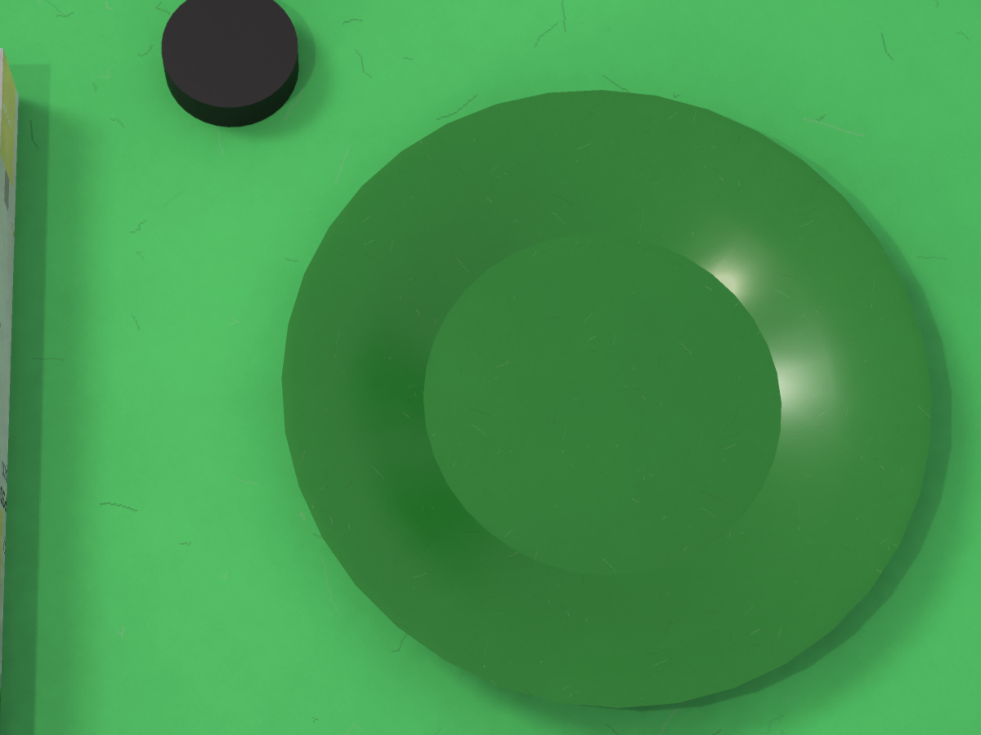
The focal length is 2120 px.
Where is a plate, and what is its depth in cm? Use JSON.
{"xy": [606, 398], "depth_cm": 56.1}
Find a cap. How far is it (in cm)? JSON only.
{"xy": [230, 60], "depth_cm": 57.7}
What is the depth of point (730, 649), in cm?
52.8
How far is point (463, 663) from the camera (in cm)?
52.0
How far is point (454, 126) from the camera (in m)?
0.569
